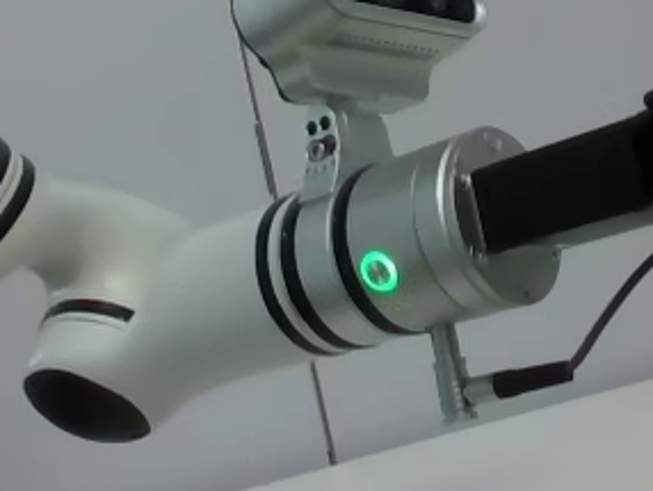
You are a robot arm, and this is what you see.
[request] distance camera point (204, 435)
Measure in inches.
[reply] 33.8
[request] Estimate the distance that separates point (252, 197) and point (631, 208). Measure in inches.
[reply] 17.7
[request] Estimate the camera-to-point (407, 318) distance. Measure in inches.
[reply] 18.7
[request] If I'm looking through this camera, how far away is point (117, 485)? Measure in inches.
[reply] 33.5
